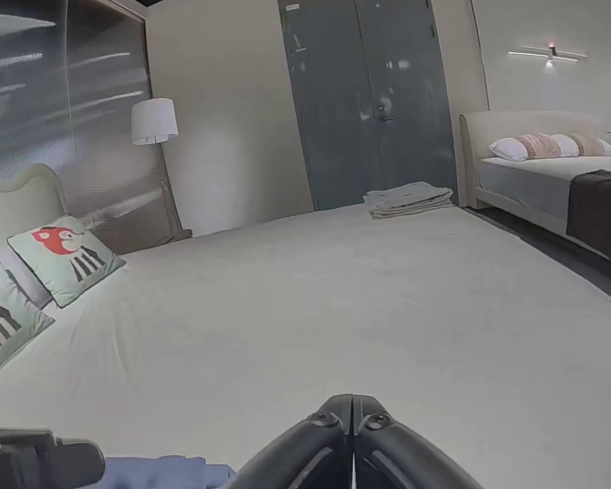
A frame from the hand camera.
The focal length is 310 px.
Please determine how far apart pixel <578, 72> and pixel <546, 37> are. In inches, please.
22.8 inches
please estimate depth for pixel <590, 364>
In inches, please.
9.8 inches.
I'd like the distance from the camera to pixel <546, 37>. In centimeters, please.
Somewhere near 218.4 centimeters.
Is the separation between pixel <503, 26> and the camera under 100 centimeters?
No.
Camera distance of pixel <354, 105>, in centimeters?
I'd say 268.4 centimeters.
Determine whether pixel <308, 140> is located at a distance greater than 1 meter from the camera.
Yes.
